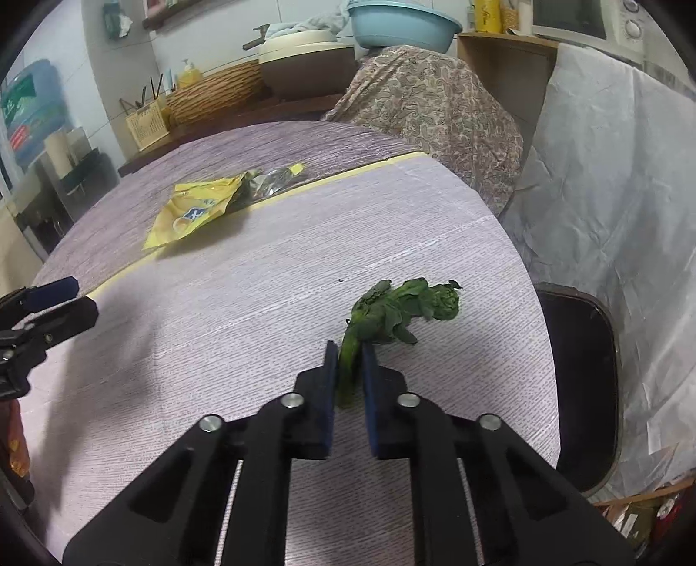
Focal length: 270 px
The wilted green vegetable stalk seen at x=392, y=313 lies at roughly 13 cm from the camera.
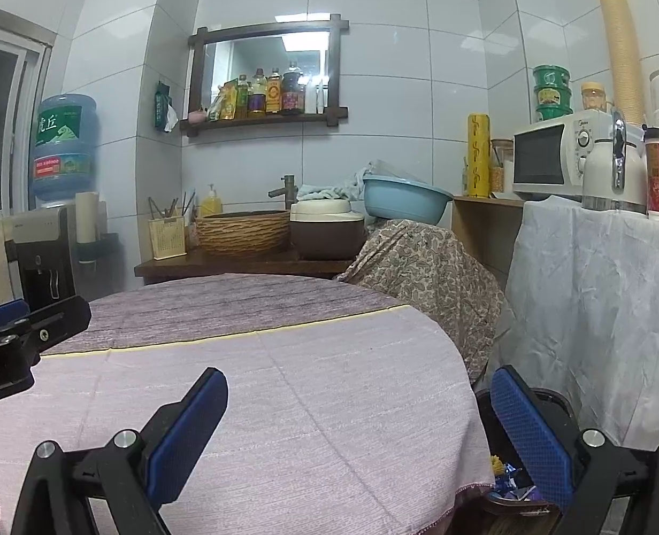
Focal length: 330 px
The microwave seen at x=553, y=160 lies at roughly 77 cm from the camera.
